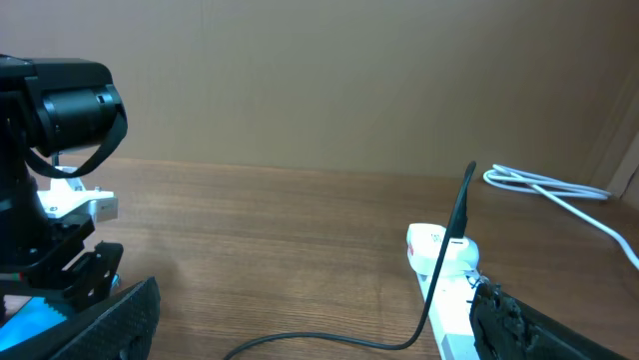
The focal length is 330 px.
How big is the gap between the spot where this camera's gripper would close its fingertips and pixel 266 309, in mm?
252

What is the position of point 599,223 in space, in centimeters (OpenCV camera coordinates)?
(43.9, 6.9, 49.6)

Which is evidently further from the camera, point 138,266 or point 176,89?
point 176,89

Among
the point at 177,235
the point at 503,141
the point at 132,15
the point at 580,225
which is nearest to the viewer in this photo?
the point at 177,235

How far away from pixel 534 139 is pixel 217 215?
0.585 metres

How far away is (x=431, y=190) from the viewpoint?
588 mm

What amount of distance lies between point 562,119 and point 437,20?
0.984 ft

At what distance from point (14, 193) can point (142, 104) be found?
43.2 centimetres

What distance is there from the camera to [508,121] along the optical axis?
592 mm

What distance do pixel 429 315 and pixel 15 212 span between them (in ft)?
1.155

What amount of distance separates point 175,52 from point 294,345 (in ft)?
1.677

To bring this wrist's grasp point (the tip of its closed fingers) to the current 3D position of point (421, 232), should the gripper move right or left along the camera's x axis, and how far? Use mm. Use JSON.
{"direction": "right", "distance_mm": 120}

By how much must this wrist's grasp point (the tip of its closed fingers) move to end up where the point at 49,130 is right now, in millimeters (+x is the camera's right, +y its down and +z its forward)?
(-181, -68, 123)

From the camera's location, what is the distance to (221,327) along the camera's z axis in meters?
0.301

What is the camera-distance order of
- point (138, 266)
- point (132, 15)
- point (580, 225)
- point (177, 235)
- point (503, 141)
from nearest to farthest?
point (138, 266) < point (177, 235) < point (580, 225) < point (132, 15) < point (503, 141)

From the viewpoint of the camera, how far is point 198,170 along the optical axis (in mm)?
611

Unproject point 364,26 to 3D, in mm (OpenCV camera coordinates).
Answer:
(80, -251, 533)

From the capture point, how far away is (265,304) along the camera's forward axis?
0.328 meters

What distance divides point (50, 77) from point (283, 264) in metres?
0.277

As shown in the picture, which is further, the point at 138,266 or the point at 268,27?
the point at 268,27

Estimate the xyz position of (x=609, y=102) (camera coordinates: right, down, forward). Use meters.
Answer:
(0.521, -0.136, 0.570)

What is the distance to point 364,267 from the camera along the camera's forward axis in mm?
387

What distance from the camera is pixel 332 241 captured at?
432mm

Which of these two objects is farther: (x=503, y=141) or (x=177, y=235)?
(x=503, y=141)

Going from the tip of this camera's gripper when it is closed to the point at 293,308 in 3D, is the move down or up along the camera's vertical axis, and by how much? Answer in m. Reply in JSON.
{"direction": "down", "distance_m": 0.095}

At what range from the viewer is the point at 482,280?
344mm

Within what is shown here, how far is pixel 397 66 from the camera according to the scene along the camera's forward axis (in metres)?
0.558
